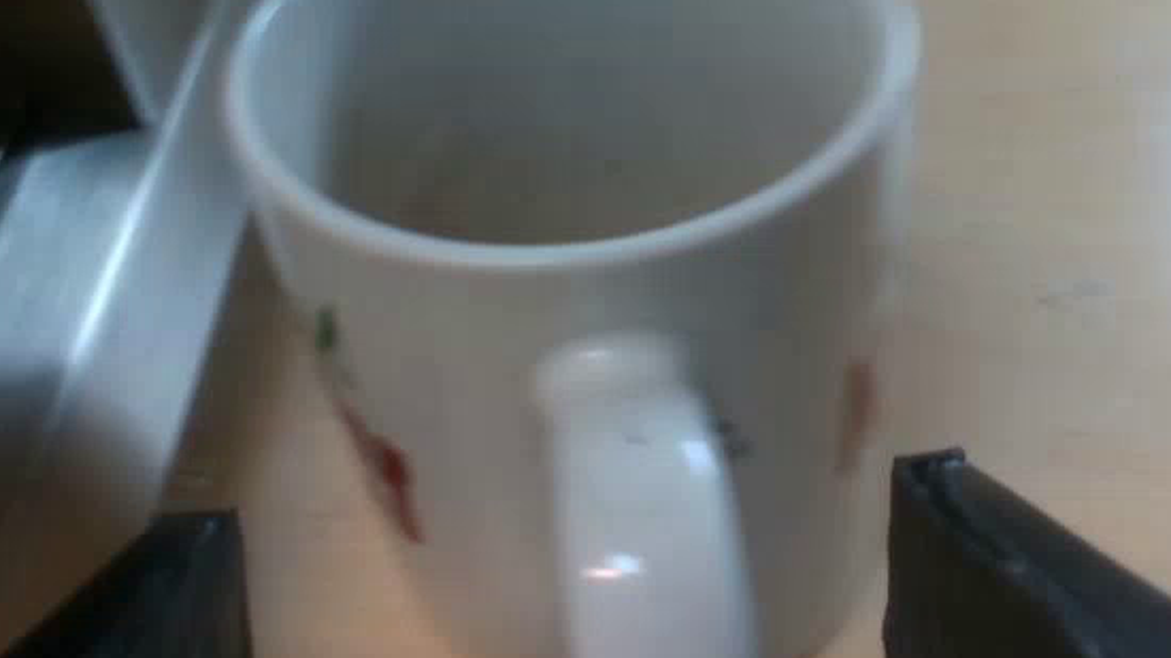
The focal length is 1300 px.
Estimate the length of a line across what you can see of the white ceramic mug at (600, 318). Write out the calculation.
Real size ≈ 7.4 cm
Edge pixels: (288, 291), (871, 342)
Apparent size = √((871 - 288)² + (342 - 291)²) = 585 px
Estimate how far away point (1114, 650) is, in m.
0.082
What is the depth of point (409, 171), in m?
0.196
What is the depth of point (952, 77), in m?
0.296
